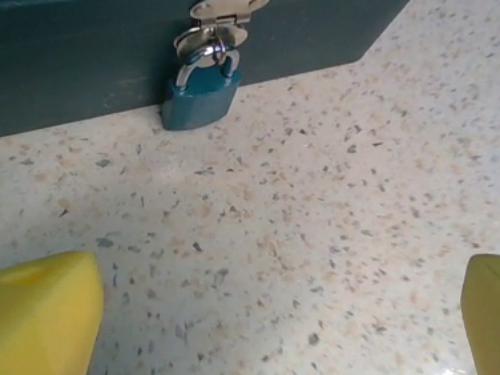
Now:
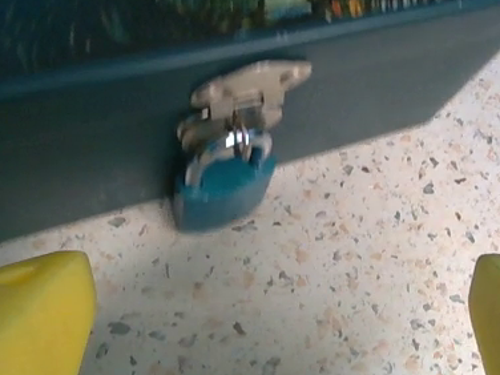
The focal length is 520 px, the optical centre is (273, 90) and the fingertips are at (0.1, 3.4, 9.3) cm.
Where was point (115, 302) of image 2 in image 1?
[102, 222]
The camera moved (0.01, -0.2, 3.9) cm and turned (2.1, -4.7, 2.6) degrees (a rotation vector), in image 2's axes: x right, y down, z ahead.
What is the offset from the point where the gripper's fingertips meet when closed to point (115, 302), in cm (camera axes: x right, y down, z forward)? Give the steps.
Same point in image 1: (102, 222)
Lens distortion: small
With the camera's turn undone = (102, 222) rotated by (-2.1, 4.7, -2.6) degrees = (153, 246)
Shift in y = 246 − 302 = -56 px
Pixels from centre = 246 − 90 = 156 px
Depth = (focal length × move down − pixels from centre × move ahead) / shift = (520 × (-0.2) − 156 × 3.9) / (-56) = (-104 − 608.4) / (-56) = -712.4 / (-56) = 12.7 cm
Right of the camera = (x − centre x) × depth / focal length = (115 − 273) × 12.7 / 520 = -3.9 cm
Down from the camera = (y − centre y) × depth / focal length = (302 − 90) × 12.7 / 520 = 5.2 cm
From the fingertips = (right, down, depth) − fingertips = (-3.9, 5.2, 12.7) − (0.1, 3.4, 9.3) = (-4.0, 1.8, 3.4) cm
Between the fingers? no
